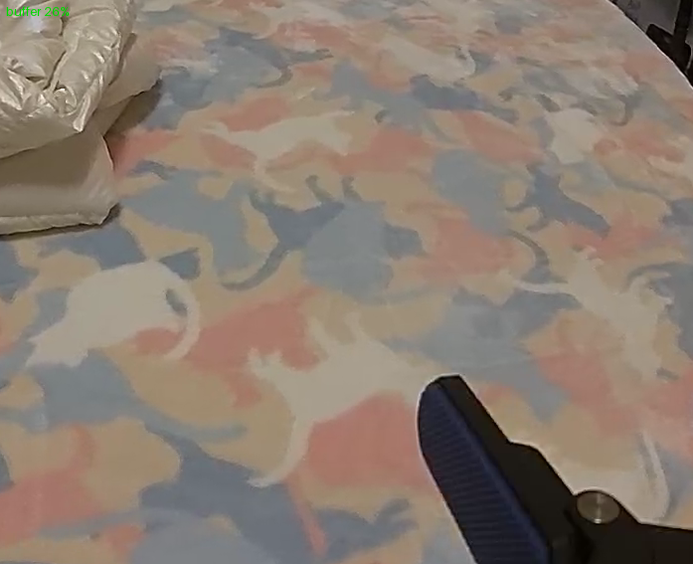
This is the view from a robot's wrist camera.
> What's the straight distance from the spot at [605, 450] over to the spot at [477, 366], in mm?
The distance is about 142mm.
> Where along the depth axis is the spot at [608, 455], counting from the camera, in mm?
Roughly 486mm from the viewpoint.
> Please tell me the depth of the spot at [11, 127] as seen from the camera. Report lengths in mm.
Around 477mm.
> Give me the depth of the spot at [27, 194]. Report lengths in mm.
Somewhere near 534mm.
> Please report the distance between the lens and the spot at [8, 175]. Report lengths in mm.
Its depth is about 522mm.
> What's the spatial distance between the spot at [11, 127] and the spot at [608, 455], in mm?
Just about 605mm.
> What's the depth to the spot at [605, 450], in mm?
Around 489mm.
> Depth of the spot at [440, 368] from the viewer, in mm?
Roughly 538mm from the viewpoint.
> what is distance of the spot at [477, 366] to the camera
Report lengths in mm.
The depth is 543mm.
